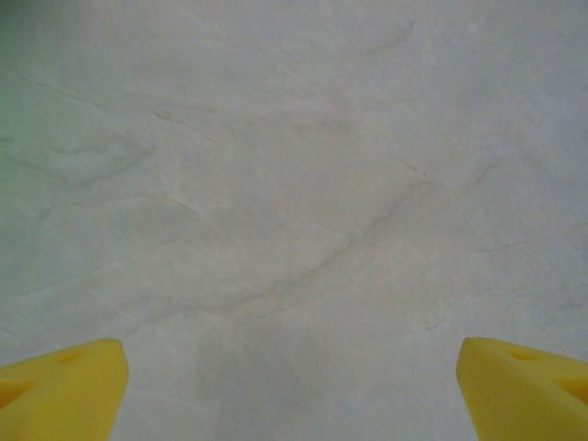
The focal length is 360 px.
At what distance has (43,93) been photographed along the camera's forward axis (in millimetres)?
262

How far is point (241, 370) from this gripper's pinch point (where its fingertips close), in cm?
14.4

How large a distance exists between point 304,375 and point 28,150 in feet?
0.79

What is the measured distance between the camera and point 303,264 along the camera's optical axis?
0.797 feet

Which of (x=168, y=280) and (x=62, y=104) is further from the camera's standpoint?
(x=62, y=104)

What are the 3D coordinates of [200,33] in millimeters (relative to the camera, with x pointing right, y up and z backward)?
(-71, 152, -288)

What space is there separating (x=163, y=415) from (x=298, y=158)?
188 mm

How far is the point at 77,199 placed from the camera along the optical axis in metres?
0.24

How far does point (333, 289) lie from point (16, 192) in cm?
22.3

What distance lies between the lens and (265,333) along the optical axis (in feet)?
0.75

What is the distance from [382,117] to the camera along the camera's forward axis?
28.1 centimetres

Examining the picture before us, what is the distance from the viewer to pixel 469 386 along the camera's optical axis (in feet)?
0.29

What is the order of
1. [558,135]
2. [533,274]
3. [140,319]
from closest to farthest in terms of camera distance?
[140,319], [533,274], [558,135]

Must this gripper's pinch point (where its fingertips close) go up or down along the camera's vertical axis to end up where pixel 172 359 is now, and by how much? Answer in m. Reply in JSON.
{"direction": "down", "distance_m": 0.050}

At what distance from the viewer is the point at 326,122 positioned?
0.28m

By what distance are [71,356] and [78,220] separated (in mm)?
187

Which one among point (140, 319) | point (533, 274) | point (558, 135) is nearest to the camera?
point (140, 319)

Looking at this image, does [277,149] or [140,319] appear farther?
[277,149]

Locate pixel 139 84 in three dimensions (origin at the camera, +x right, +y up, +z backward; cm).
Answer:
(-11.3, 10.4, -27.1)

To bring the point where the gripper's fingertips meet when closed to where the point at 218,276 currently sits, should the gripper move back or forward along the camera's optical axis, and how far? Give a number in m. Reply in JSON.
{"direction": "forward", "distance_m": 0.144}

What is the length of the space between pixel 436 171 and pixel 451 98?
68 mm

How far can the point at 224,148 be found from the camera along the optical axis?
262mm

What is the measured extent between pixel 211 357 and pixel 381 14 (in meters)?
0.31

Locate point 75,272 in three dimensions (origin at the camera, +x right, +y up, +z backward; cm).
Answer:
(-13.7, -3.3, -23.0)

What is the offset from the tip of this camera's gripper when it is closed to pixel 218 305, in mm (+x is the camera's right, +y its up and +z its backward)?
(-46, -19, -139)

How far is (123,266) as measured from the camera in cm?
23.3

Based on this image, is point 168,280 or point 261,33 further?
point 261,33
